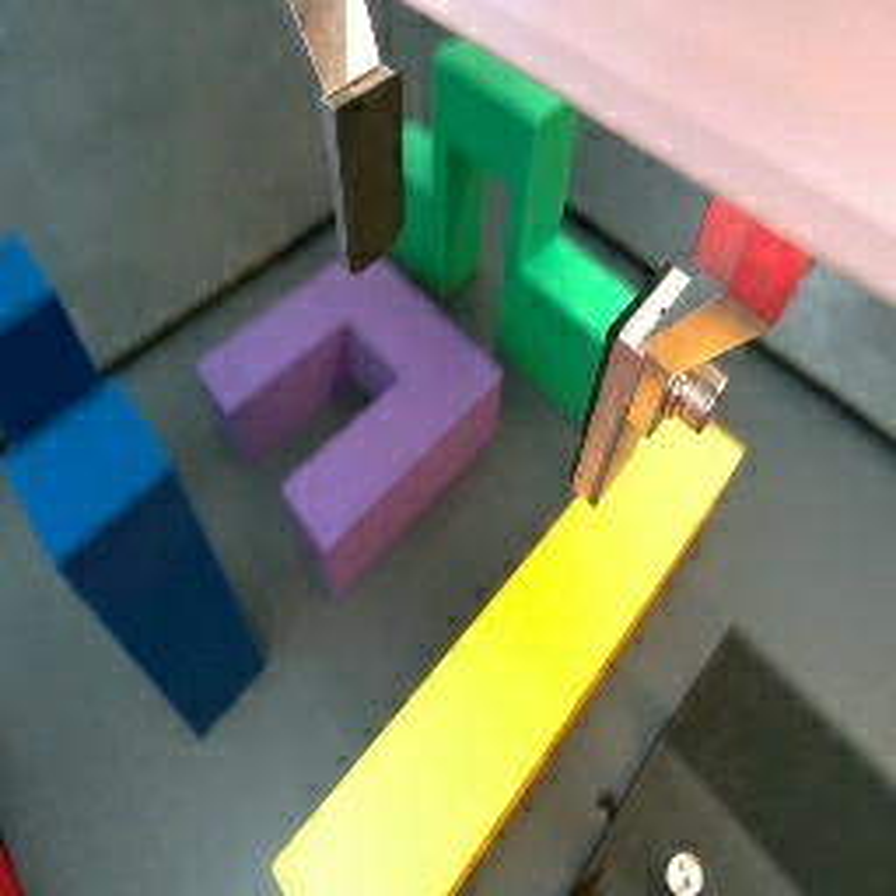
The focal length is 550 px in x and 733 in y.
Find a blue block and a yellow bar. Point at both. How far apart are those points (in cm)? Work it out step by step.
Blue block: at (99, 491), depth: about 13.1 cm
Yellow bar: at (432, 796), depth: about 15.9 cm
Difference across the image: about 10.5 cm
Depth difference = 15.9 - 13.1 = 2.8 cm
Straight-line distance = sqrt(difference across the image^2 + depth difference^2) = sqrt(10.5^2 + 2.8^2) = 10.9 cm
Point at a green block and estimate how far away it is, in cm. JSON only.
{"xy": [558, 306], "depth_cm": 25.0}
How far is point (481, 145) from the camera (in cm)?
24.3
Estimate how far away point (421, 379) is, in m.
0.246
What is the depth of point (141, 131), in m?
0.279
